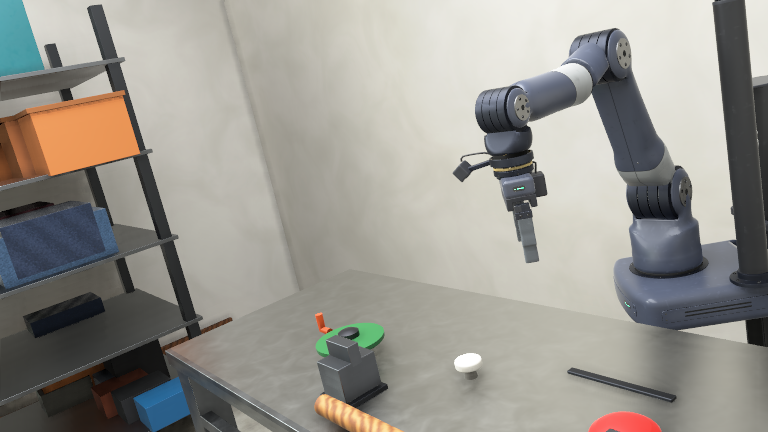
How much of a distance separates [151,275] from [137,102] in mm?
1062

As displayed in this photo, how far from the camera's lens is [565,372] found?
41.89 inches

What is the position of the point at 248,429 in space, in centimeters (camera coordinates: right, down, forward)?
(-62.6, 98.6, 295.1)

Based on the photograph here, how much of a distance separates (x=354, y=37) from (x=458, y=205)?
1018mm

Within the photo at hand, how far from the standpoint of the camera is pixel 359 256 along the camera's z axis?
385.1 centimetres

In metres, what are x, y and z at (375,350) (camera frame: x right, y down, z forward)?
(-0.017, 0.276, 1.313)

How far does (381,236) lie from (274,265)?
1183 millimetres

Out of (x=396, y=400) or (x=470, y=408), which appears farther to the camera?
(x=396, y=400)

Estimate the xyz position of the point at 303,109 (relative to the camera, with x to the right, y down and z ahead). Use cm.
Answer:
(-48.3, -63.8, 383.0)

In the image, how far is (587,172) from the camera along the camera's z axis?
2.419 metres

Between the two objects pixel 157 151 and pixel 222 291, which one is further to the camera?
pixel 222 291

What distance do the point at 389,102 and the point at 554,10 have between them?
1071 millimetres

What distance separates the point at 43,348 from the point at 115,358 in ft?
1.093

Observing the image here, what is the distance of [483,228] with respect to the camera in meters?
2.948

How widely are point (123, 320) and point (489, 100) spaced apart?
2730mm

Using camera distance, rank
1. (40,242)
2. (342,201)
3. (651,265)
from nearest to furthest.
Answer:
1. (651,265)
2. (40,242)
3. (342,201)

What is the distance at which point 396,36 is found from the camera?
3004mm

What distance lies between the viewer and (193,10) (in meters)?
4.058

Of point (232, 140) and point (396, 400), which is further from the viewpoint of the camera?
point (232, 140)

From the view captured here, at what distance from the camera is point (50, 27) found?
3566mm

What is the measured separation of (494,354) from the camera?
1181mm

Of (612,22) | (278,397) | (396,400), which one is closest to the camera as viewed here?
(396,400)

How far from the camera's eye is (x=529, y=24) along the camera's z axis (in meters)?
2.416
